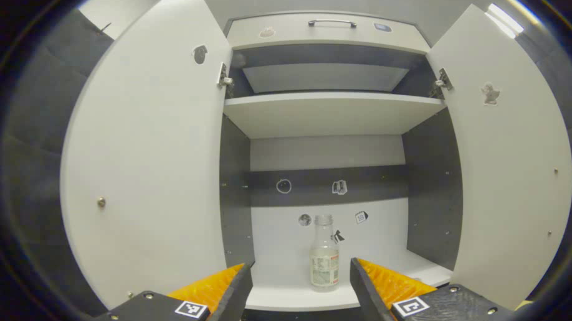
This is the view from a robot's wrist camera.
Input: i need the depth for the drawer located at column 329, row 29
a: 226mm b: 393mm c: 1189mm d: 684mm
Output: b
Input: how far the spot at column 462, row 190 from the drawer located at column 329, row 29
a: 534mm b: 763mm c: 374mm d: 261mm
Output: a
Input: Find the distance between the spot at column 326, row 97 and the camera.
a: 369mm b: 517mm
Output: a
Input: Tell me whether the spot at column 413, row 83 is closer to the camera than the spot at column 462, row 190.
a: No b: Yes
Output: a
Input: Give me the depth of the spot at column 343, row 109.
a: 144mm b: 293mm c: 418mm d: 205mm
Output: c
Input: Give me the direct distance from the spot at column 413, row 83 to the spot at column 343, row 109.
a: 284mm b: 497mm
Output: a
